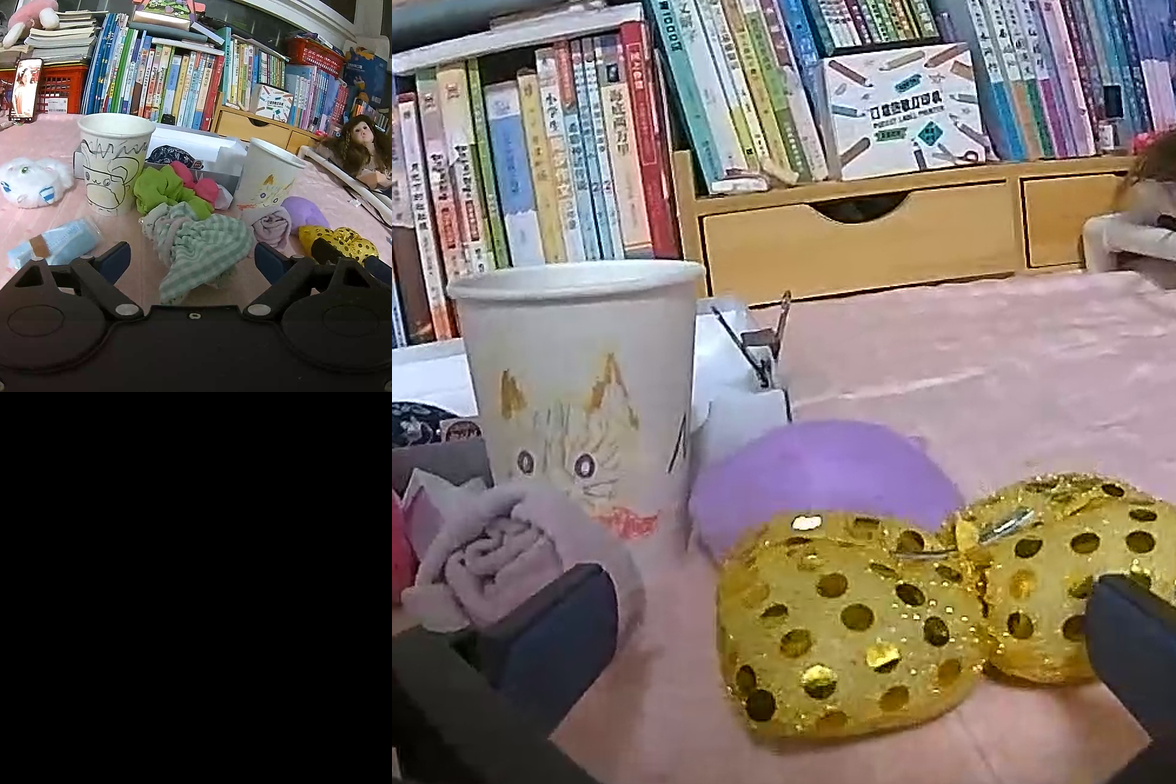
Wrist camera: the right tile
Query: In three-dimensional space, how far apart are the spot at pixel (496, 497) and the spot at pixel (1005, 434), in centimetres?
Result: 20.1 centimetres.
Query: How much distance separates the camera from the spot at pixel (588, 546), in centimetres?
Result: 19.9 centimetres.
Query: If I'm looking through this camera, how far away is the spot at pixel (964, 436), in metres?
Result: 0.338 metres.
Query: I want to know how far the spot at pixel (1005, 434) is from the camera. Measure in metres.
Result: 0.331 metres.
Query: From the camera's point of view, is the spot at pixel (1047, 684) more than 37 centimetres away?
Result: No.
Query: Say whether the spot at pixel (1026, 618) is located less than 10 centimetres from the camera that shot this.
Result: No.
